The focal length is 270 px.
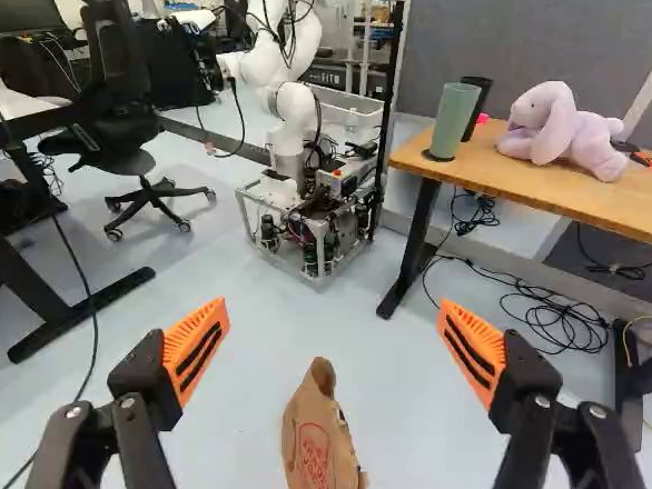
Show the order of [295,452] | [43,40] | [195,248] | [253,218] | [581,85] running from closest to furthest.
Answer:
1. [295,452]
2. [581,85]
3. [195,248]
4. [253,218]
5. [43,40]

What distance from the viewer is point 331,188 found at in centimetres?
108.2

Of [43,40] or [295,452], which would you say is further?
[43,40]

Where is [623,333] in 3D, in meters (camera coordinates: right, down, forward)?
(1.223, 0.367, 1.008)

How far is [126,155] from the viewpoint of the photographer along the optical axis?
4.789ft

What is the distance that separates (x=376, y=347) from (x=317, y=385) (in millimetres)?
464

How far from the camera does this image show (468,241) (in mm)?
1354

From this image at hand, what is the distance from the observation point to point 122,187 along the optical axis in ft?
6.996

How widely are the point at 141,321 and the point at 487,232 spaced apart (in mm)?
1658

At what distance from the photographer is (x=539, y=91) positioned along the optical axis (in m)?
0.625

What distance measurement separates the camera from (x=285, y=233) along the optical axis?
144.4 cm

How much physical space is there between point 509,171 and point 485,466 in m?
0.851

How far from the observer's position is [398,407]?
87.7cm

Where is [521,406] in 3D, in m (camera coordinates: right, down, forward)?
(0.079, 0.065, 0.101)

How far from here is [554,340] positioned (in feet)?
3.416

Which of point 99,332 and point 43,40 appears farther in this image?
point 43,40

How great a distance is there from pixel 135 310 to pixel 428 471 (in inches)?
51.90

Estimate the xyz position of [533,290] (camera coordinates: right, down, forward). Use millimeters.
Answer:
(1003, 223, 1240)

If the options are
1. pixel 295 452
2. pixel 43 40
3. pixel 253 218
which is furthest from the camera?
pixel 43 40

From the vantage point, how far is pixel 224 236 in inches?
64.07

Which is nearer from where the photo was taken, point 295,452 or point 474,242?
point 295,452

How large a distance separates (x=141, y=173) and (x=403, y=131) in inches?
58.00

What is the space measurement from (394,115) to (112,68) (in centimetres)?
126.9
